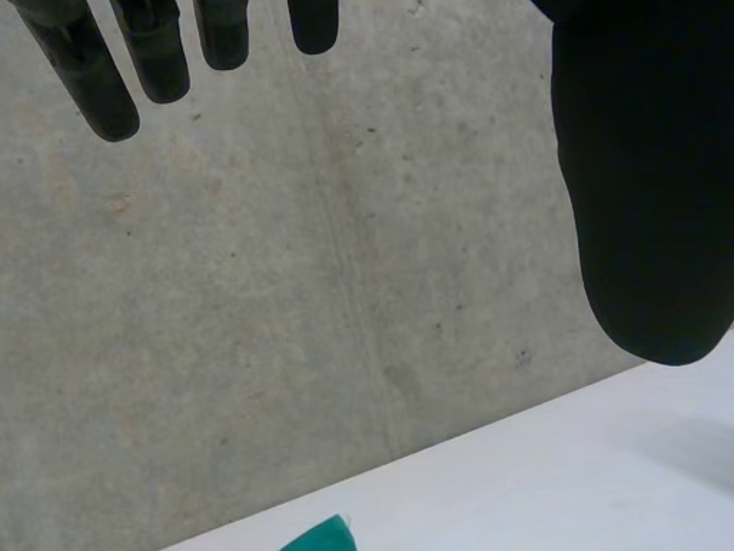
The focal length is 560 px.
**Question:** Pixel column 221, row 126 to the grey wall at pixel column 304, row 275, how far?
[A] 34.4 cm
[B] 20.8 cm
**Answer:** B

**Question:** Pixel column 43, row 501 to pixel column 365, row 20, how far?
[A] 114.2 cm
[B] 42.9 cm
[C] 70.0 cm
**Answer:** C

**Question:** Pixel column 49, row 156 to pixel column 554, row 435, how far?
[A] 118.7 cm
[B] 39.4 cm
[C] 68.4 cm
[D] 206.0 cm
**Answer:** C

**Question:** Pixel column 657, row 530 to pixel column 475, row 525, how far?
[A] 25.0 cm
[B] 16.0 cm
**Answer:** B

